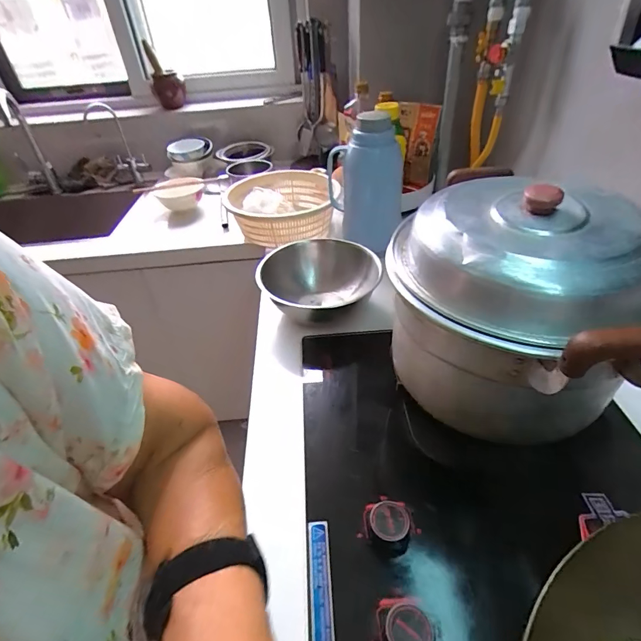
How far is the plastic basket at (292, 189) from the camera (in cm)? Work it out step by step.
Opposite edges: (225, 208), (333, 208)
Physical span ~ 27.5 cm
Apparent span = 333 - 225 = 108 px
Focal length ~ 390 px
Distance = focal length * physical span / apparent span = 390 * 27.5 / 108 = 99.3 cm
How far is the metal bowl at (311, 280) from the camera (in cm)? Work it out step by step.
Opposite edges: (255, 280), (381, 280)
Physical span ~ 23.3 cm
Apparent span = 381 - 255 = 126 px
Distance = focal length * physical span / apparent span = 390 * 23.3 / 126 = 72.1 cm
